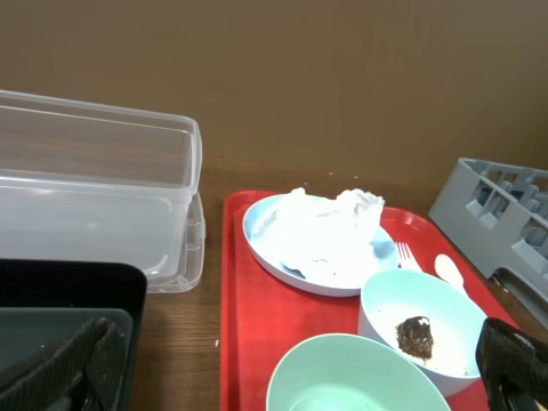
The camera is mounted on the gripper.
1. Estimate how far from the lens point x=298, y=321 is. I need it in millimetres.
Maybe 336 millimetres.
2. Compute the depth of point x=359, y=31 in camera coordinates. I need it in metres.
Its depth is about 0.543 metres.
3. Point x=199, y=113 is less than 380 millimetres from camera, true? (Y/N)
N
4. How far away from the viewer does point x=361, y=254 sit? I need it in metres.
Somewhere near 0.418 metres.
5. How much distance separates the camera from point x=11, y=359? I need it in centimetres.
It's roughly 25.8 centimetres from the lens.
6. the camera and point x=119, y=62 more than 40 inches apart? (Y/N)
N
